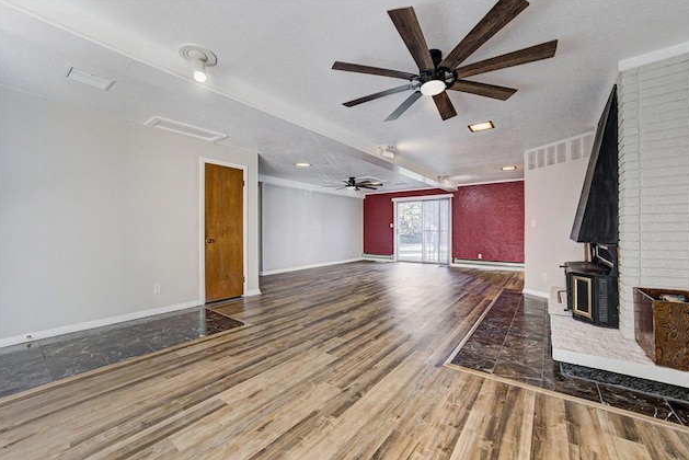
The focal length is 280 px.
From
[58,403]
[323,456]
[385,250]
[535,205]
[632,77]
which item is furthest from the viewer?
[385,250]

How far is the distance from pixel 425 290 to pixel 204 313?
378cm

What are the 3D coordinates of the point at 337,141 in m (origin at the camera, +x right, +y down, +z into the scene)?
(-0.09, -1.25, 4.00)

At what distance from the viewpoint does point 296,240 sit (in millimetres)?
8362

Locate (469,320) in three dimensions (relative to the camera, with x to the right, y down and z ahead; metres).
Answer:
(1.62, 1.17, 3.66)

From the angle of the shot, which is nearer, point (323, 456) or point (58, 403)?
point (323, 456)

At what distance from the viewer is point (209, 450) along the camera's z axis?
152 cm

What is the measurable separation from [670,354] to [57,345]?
5.27m

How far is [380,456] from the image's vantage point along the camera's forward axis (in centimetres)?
147

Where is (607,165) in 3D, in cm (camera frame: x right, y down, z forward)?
(255, -62, 274)

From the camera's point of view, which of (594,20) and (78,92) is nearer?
(594,20)

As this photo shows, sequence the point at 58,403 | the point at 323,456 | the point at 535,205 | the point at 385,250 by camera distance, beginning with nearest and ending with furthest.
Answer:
the point at 323,456 < the point at 58,403 < the point at 535,205 < the point at 385,250

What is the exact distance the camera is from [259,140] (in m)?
4.38

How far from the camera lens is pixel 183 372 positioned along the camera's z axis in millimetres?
2355

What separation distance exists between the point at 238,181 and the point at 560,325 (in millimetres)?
4784

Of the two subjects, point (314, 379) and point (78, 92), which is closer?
point (314, 379)

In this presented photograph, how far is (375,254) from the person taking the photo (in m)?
10.6

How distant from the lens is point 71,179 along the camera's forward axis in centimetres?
325

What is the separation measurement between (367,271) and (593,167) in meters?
5.68

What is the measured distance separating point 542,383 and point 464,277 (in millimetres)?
4805

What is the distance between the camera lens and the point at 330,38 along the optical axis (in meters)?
2.16

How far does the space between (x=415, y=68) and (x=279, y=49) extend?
1.21 m

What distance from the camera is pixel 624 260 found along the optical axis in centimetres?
246
